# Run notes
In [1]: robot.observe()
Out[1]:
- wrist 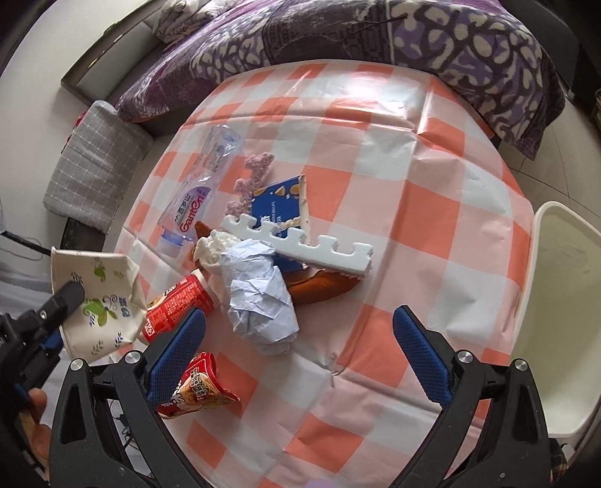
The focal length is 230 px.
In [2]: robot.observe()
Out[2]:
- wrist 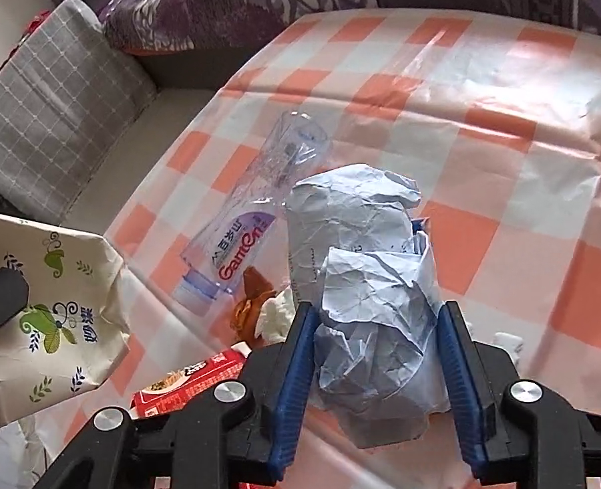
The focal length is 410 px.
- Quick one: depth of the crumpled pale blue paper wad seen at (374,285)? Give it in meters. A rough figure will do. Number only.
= 0.12
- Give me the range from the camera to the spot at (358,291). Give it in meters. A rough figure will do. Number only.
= 0.12
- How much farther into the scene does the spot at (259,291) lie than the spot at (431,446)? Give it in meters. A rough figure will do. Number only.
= 0.10
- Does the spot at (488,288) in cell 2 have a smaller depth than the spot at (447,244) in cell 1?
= No.
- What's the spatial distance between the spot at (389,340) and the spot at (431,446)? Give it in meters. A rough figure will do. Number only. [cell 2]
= 0.13
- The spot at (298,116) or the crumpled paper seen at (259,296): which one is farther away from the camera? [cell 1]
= spot at (298,116)
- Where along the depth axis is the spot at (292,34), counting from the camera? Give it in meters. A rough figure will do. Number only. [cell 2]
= 0.53
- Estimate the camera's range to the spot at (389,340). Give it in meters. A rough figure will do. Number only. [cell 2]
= 0.11
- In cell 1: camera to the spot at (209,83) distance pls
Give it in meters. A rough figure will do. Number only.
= 0.51
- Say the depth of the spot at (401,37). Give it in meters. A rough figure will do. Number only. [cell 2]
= 0.39
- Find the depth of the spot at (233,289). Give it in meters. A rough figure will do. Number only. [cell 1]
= 0.17
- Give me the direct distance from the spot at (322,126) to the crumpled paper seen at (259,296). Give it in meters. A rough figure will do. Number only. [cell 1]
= 0.20
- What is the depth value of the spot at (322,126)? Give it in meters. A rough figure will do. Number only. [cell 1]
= 0.25
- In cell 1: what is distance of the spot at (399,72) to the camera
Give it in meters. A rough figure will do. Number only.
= 0.25
